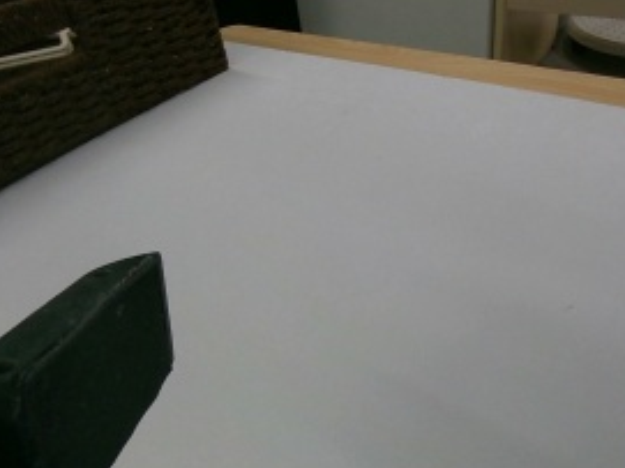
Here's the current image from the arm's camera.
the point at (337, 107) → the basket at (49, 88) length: 24 centimetres.
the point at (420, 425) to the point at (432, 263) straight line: 10 centimetres.
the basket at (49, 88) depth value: 43 centimetres.
